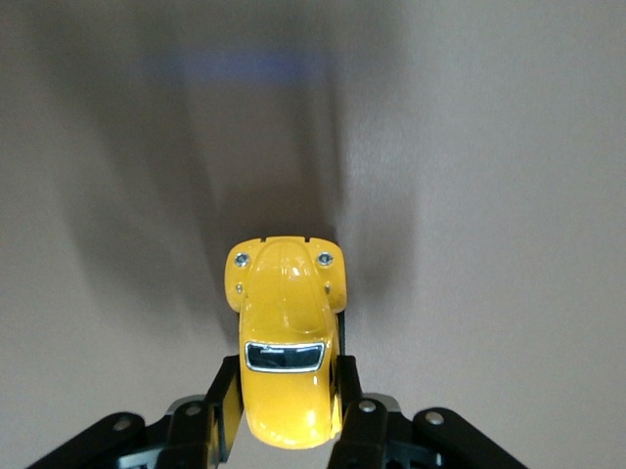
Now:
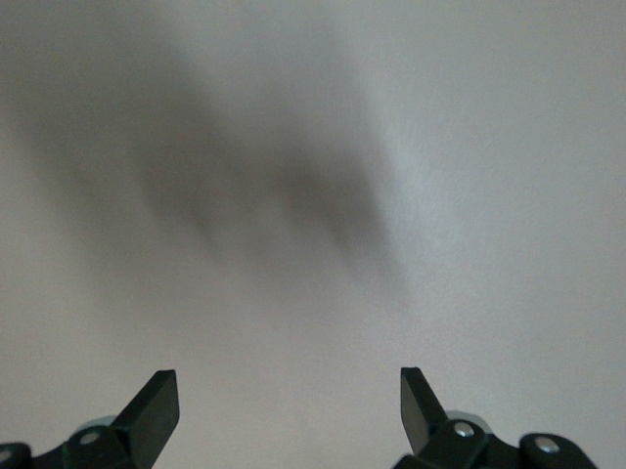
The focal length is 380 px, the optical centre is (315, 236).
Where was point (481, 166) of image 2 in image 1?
[600, 261]
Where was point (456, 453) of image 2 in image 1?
on the gripper
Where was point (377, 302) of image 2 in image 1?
[382, 391]
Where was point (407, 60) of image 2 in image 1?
[587, 63]
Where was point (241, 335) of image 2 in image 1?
[172, 391]
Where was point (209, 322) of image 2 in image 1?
[126, 366]
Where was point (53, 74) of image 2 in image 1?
out of view
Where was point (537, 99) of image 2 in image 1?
out of view
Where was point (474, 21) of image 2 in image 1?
out of view
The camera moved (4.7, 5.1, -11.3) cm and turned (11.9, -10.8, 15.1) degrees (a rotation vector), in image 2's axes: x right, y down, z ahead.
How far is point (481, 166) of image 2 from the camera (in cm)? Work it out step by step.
Match in image 1: (600, 261)
Lens distortion: small
Without the rotation = (600, 261) rotated by (-11.9, 10.8, -15.1) degrees = (745, 251)
Disparity in x = 745 - 481 = 264 px
Pixels from centre = 745 - 315 = 430 px
Depth = (focal length * move right - pixels from centre * move ahead) / disparity = (380 * 4.7 - 430 * (-11.3)) / 264 = (1786 - (-4859)) / 264 = 6645 / 264 = 25.2 cm
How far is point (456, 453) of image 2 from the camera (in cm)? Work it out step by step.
Match in image 1: it moves with the camera, so can't triangulate
Estimated depth: about 9.4 cm
